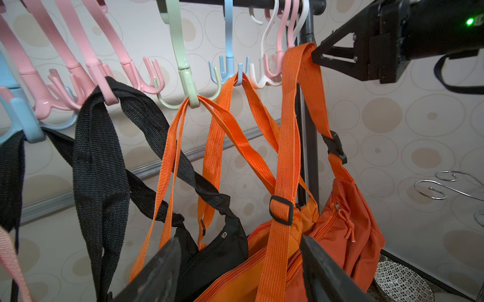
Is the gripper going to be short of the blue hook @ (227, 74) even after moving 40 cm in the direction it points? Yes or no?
no

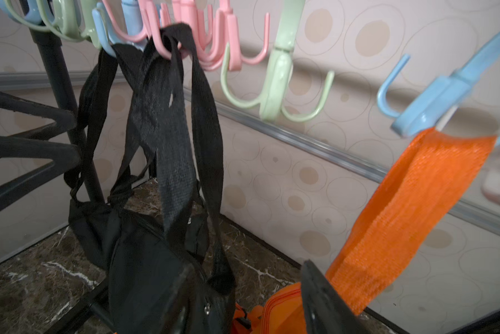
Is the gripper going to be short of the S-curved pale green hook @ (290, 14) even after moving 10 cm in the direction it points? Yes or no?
no

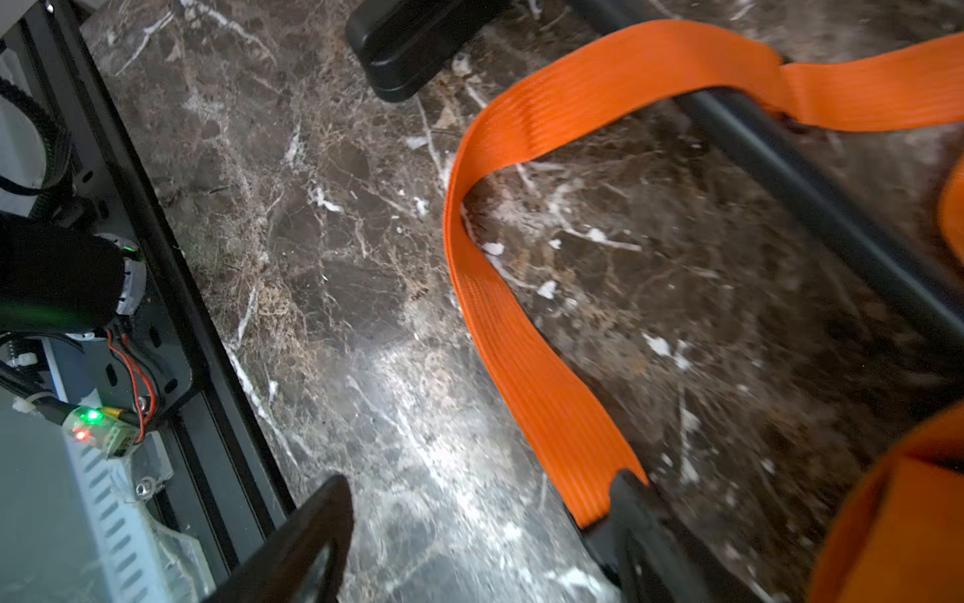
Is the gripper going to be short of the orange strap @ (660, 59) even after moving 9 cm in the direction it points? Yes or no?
yes

